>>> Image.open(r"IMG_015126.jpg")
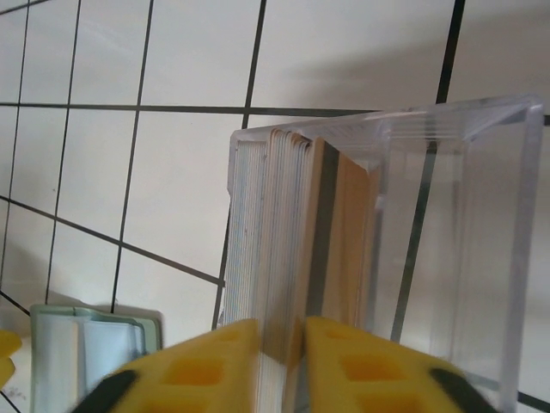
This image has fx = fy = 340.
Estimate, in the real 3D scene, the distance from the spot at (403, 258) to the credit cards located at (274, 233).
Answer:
72 mm
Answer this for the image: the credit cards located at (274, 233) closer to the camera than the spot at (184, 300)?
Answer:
Yes
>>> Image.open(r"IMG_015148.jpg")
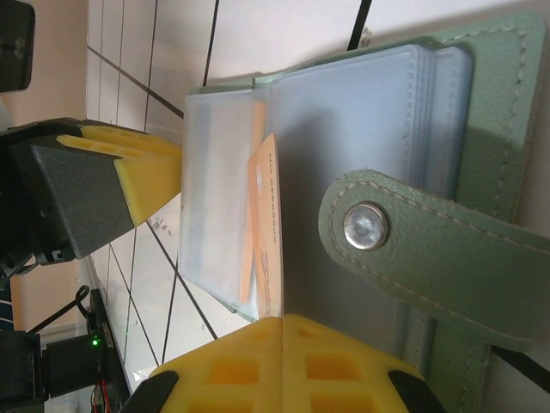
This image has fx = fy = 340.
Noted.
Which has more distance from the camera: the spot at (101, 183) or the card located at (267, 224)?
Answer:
The spot at (101, 183)
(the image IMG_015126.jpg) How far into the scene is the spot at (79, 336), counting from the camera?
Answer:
265 mm
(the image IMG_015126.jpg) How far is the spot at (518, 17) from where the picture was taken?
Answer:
124 mm
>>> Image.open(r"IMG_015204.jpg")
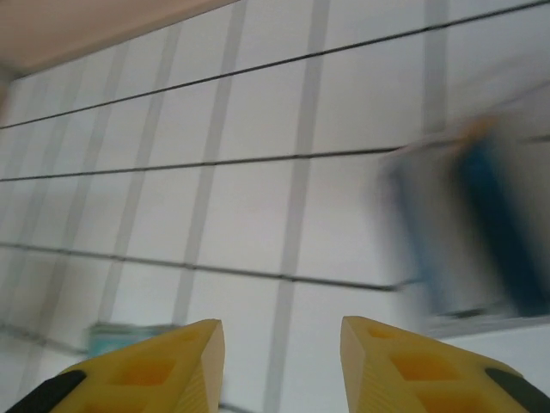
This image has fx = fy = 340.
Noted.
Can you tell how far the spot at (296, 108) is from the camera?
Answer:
299 mm
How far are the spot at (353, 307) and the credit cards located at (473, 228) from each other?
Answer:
94 mm
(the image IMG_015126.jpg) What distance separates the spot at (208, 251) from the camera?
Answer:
204 mm
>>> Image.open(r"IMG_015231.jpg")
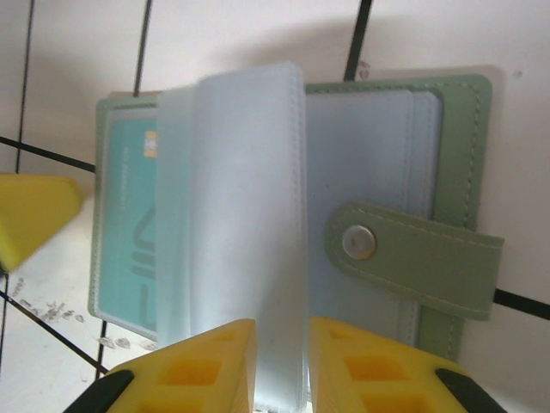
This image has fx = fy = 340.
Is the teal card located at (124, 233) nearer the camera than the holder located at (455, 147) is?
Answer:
No
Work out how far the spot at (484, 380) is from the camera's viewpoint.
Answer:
91 mm
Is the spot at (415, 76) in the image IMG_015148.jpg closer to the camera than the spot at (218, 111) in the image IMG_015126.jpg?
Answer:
Yes
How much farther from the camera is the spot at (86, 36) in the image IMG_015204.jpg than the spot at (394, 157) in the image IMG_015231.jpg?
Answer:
416 mm
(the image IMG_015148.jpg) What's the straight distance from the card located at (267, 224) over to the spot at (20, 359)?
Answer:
405 mm
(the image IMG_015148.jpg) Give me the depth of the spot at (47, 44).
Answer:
486 mm
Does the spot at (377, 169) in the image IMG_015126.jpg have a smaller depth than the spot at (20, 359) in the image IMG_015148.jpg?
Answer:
Yes
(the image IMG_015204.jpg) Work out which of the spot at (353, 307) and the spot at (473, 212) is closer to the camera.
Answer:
The spot at (473, 212)
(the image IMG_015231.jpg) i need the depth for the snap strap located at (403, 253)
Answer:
97 mm
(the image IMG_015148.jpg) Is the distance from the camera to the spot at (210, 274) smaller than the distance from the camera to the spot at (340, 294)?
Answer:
No
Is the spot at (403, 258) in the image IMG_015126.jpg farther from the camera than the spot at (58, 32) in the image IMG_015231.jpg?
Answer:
No
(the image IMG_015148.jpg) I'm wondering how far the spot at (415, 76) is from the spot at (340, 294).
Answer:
64 mm
